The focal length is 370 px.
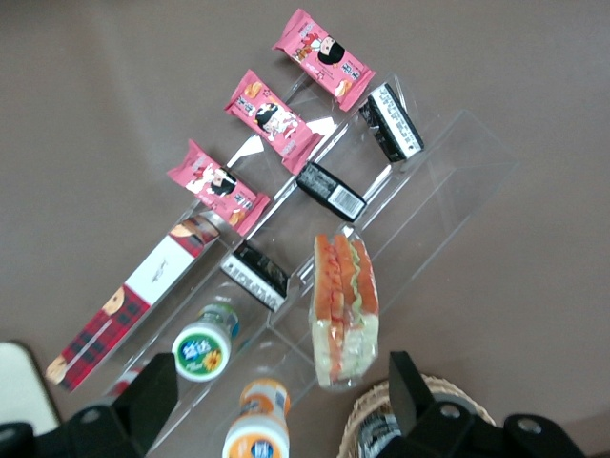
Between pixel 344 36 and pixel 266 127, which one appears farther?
pixel 344 36

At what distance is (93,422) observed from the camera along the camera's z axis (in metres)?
0.094

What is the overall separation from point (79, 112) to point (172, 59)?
0.476 feet

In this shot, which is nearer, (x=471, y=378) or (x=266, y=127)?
(x=266, y=127)

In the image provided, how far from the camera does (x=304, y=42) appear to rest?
423 millimetres

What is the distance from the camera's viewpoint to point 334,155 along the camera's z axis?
19.68 inches

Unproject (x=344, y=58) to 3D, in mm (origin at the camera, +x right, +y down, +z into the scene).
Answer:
(41, -198, 425)

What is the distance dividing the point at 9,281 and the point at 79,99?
0.275m

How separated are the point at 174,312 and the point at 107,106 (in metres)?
0.296

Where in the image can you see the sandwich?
(345, 309)

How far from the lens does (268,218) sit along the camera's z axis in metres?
0.508

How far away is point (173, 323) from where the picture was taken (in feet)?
1.684

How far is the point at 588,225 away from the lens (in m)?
0.512

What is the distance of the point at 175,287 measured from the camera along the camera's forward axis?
0.506m

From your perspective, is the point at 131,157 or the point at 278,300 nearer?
the point at 278,300

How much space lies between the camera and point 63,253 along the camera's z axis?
513mm

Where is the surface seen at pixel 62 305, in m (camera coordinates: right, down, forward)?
(-0.353, 0.109, 0.521)

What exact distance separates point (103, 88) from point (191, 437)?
1.679 ft

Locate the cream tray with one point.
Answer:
(10, 387)
